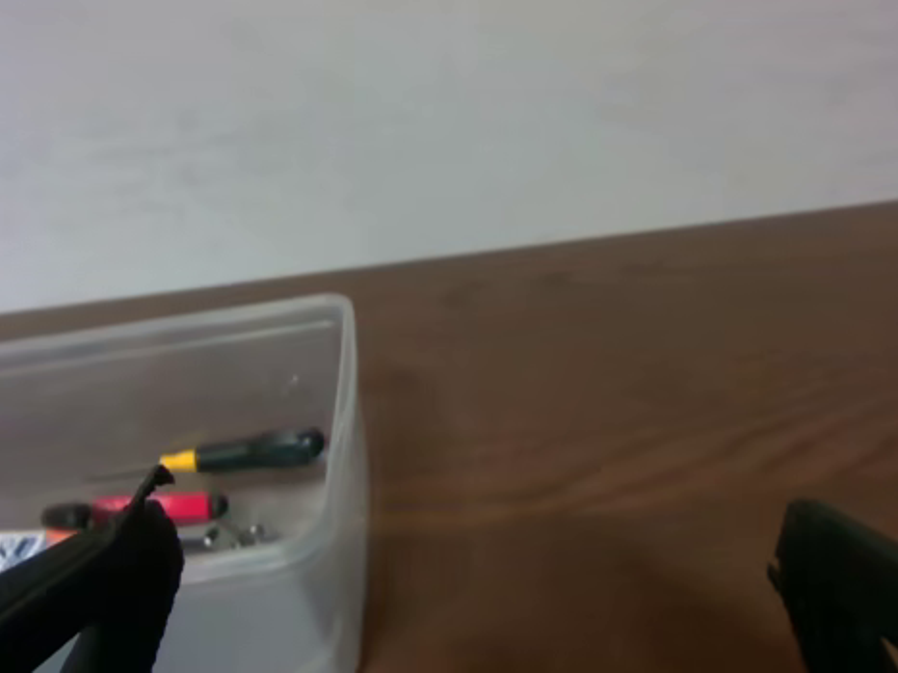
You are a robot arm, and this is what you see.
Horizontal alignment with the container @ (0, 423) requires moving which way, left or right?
From what I can see, left.
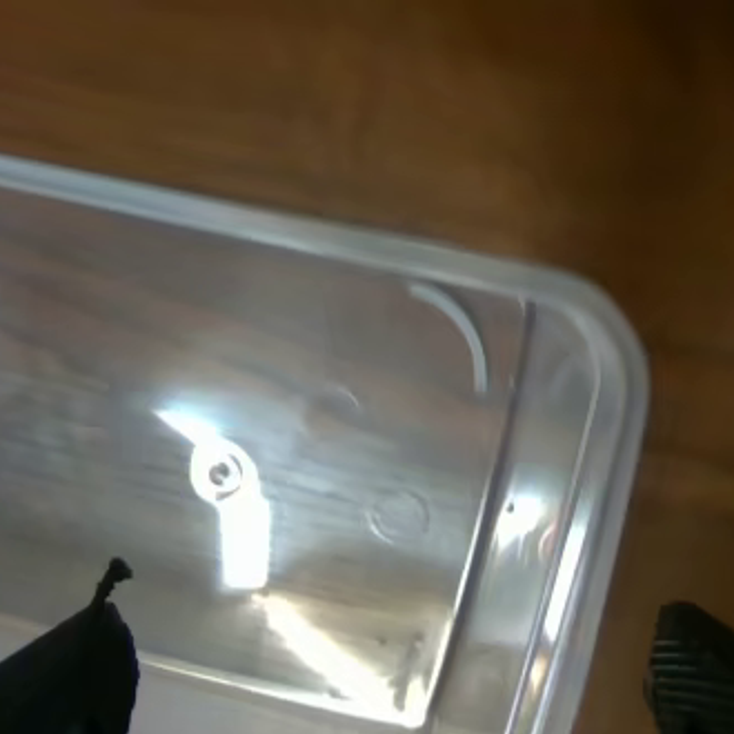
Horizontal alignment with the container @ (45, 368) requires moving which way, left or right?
From what I can see, left.
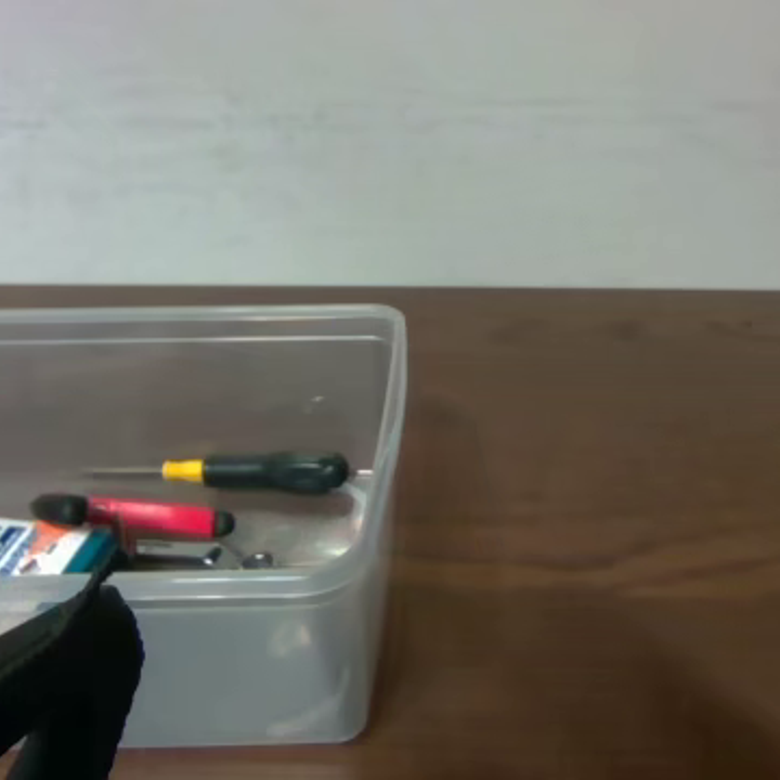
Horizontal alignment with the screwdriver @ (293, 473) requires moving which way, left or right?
From what I can see, left.
